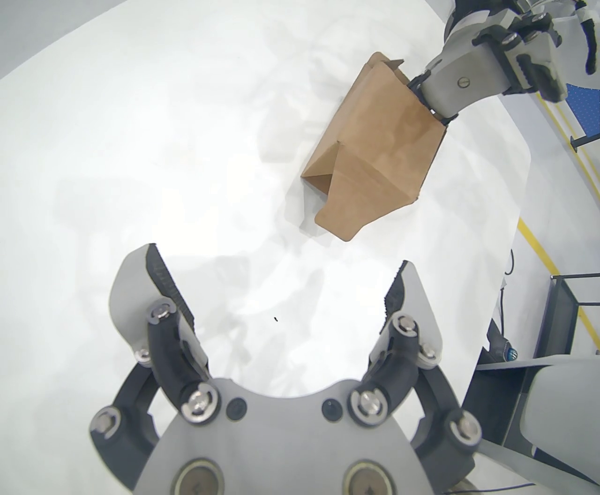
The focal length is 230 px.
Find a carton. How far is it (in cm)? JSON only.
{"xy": [375, 154], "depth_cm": 16.3}
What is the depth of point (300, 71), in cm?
24.8
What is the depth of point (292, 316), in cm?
20.8
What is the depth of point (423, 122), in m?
0.166
